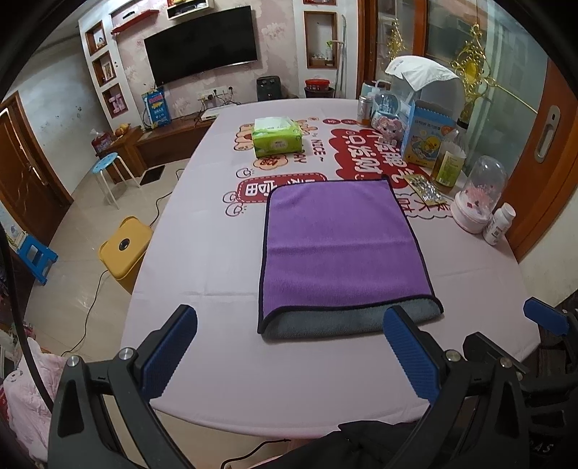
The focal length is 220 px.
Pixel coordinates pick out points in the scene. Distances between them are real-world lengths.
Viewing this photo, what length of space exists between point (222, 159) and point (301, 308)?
19.43 inches

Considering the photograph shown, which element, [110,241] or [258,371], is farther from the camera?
[110,241]

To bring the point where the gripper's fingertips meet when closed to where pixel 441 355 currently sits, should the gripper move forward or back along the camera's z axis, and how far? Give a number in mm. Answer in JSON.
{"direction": "back", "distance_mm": 67}

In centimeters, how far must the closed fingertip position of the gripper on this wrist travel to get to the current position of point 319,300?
20.8

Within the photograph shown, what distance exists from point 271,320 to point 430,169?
23.26 inches

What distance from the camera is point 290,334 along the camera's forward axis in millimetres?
295

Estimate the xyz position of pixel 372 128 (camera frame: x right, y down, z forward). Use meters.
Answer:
(0.301, -0.414, 0.676)

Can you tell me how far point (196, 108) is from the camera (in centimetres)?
191.8

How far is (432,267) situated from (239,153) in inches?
22.79

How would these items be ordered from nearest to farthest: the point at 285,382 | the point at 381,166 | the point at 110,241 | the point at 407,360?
the point at 407,360 < the point at 285,382 < the point at 381,166 < the point at 110,241

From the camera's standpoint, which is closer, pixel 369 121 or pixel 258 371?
pixel 258 371

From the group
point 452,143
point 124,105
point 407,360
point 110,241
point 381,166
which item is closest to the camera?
point 407,360

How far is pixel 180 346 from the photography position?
8.7 centimetres

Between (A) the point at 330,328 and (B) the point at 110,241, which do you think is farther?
(B) the point at 110,241

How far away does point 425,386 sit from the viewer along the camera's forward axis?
2.39 inches

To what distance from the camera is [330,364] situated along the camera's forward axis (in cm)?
27.5

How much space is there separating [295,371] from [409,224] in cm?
35.0

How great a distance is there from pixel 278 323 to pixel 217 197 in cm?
33.0

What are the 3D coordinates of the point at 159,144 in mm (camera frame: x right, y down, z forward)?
(-1333, -1038, 1862)

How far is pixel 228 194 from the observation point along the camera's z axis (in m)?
0.498

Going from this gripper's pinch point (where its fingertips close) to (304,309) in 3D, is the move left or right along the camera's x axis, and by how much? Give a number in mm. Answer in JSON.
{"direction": "right", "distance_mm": 24}

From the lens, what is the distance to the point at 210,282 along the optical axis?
36.4 cm

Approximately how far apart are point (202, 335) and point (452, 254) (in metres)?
0.483

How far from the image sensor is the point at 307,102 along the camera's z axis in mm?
857

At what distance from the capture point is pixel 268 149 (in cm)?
56.2

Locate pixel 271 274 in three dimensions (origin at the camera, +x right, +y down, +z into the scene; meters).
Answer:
(-0.026, 0.049, 0.362)

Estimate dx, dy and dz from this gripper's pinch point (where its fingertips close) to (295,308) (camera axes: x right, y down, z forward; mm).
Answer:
(11, 58, 182)
